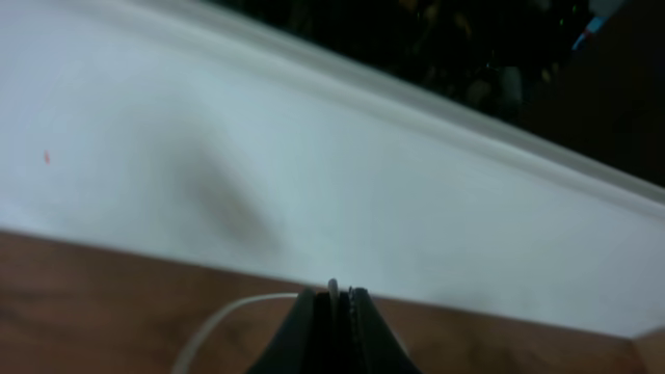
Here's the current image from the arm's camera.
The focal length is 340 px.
Out of the spot at pixel column 141, row 30 and the spot at pixel column 287, row 324, the one further from the camera is the spot at pixel column 141, row 30.
In this photo, of the spot at pixel column 125, row 326 and the spot at pixel column 149, row 92, the more distant one is the spot at pixel column 125, row 326.
The camera's distance to the spot at pixel column 116, row 115 comes out to 0.339m.
The distance from the spot at pixel column 599, row 311 to the spot at pixel column 414, row 141 is 0.694m.
